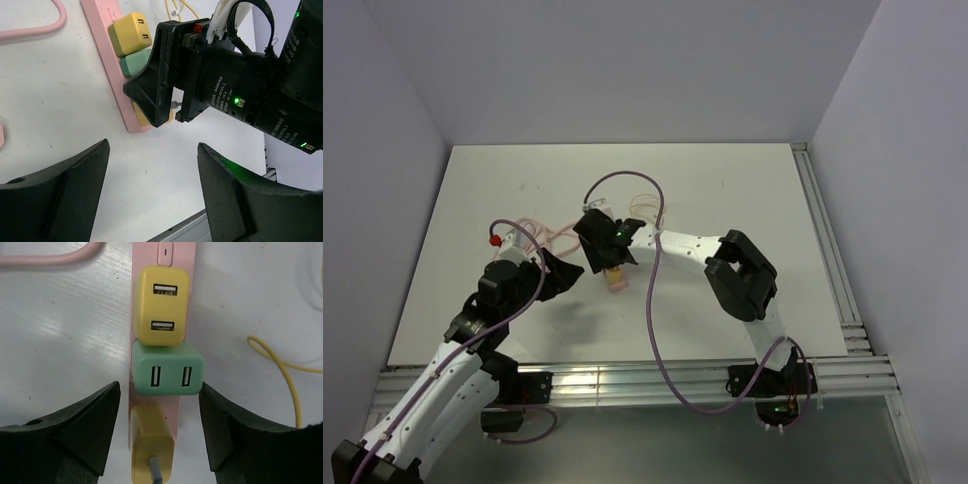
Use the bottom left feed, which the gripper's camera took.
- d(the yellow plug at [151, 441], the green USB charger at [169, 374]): 49mm
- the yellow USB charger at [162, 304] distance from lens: 98mm
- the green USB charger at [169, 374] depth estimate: 109mm
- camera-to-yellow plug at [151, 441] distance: 127mm
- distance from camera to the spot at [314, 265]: 164mm
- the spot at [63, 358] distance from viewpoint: 183mm
